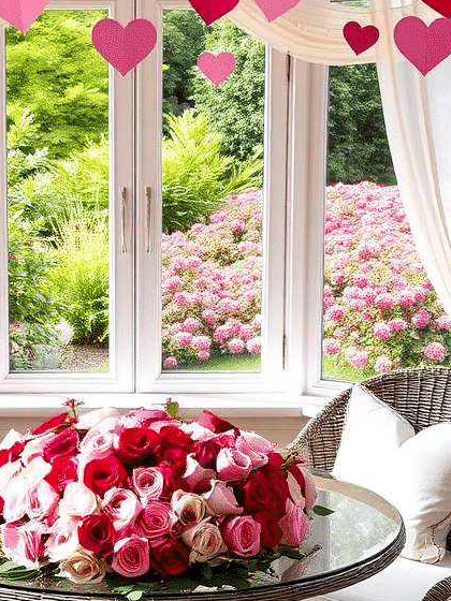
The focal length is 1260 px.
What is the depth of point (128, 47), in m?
3.90
